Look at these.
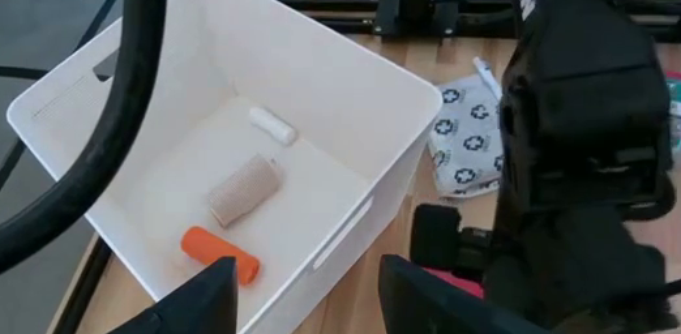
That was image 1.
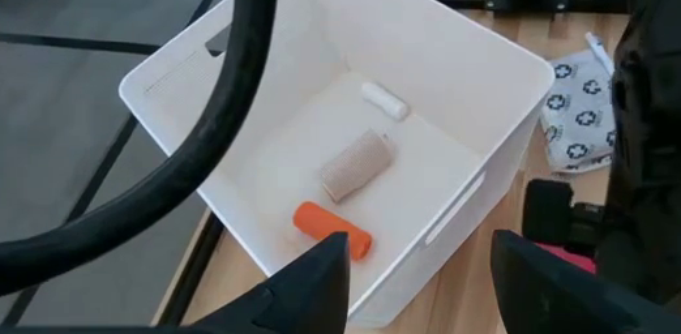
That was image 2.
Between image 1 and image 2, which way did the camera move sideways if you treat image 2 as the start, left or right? right
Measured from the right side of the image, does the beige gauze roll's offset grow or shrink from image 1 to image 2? shrink
